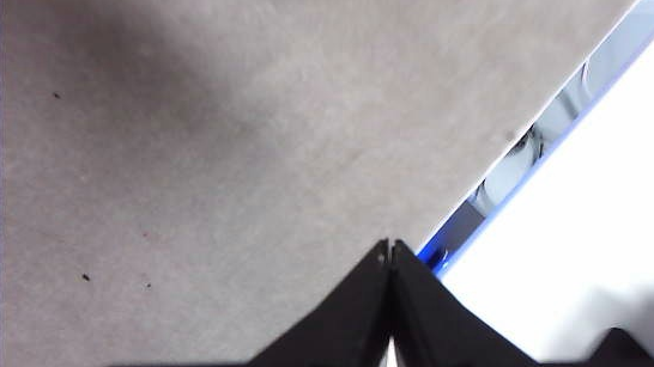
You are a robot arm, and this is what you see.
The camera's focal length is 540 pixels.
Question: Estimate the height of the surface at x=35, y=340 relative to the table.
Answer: 0.000 m

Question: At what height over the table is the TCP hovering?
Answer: 0.265 m

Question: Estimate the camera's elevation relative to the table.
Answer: 0.397 m

